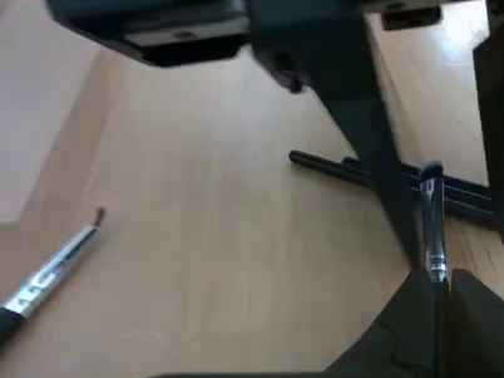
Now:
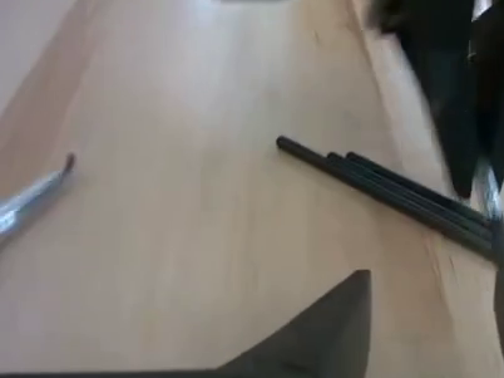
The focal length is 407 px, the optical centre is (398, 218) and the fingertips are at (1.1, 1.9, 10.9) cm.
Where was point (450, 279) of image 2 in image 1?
[487, 269]
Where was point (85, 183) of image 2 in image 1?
[117, 232]
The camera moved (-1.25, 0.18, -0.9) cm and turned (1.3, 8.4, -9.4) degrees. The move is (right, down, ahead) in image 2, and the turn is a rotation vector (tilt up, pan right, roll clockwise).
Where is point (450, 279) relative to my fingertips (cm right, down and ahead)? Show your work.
In image 1: (487, 269)
Lens distortion: small
With the camera's turn undone = (487, 269) rotated by (-1.3, -8.4, 9.4) degrees = (416, 286)
Shift in x = 416 − 450 = -34 px
Pixels from centre = 416 − 398 = 18 px
Depth = (focal length × move right − pixels from centre × move ahead) / shift = (407 × (-1.25) − 18 × (-0.9)) / (-34) = (-508.75 − (-16.2)) / (-34) = -492.55 / (-34) = 14.5 cm
Right of the camera = (x − centre x) × depth / focal length = (450 − 398) × 14.5 / 407 = 1.9 cm
Down from the camera = (y − centre y) × depth / focal length = (279 − 218) × 14.5 / 407 = 2.2 cm
From the fingertips = (right, down, depth) − fingertips = (1.9, 2.2, 14.5) − (1.1, 1.9, 10.9) = (0.8, 0.3, 3.6) cm
Between the fingers? no
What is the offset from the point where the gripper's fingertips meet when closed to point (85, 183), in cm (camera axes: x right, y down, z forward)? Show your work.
In image 1: (117, 232)
Lens distortion: small
With the camera's turn undone = (117, 232) rotated by (-1.3, -8.4, 9.4) degrees = (19, 186)
Shift in x = 19 − 85 = -66 px
Pixels from centre = 19 − 398 = -379 px
Depth = (focal length × move right − pixels from centre × move ahead) / shift = (407 × (-1.25) − (-379) × (-0.9)) / (-66) = (-508.75 − 341.1) / (-66) = -849.85 / (-66) = 12.9 cm
Right of the camera = (x − centre x) × depth / focal length = (85 − 398) × 12.9 / 407 = -9.9 cm
Down from the camera = (y − centre y) × depth / focal length = (183 − 218) × 12.9 / 407 = -1.1 cm
From the fingertips = (right, down, depth) − fingertips = (-9.9, -1.1, 12.9) − (1.1, 1.9, 10.9) = (-11.0, -3.0, 2.0) cm
Between the fingers? no
